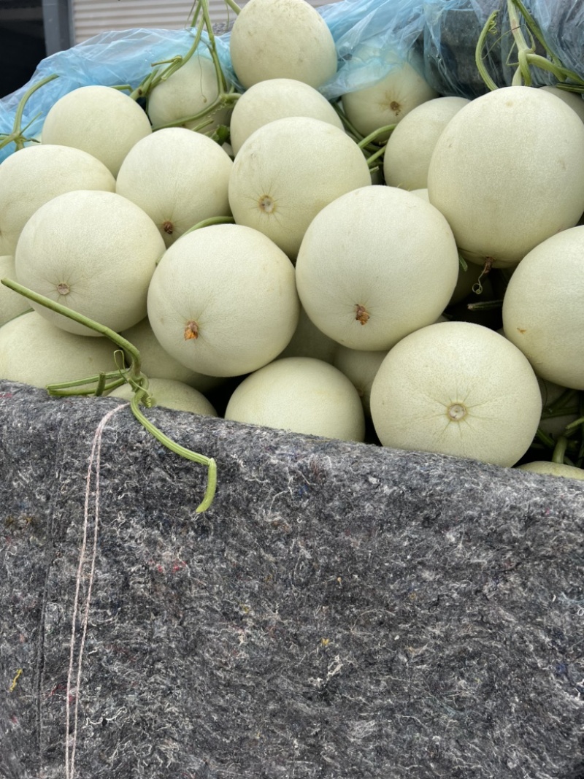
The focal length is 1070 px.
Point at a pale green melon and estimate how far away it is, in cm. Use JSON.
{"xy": [300, 398], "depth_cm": 109.9}
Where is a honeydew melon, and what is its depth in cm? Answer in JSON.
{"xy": [456, 395], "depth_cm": 99.8}
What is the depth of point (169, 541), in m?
0.993
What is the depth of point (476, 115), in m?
1.104
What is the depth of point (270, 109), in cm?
136.4
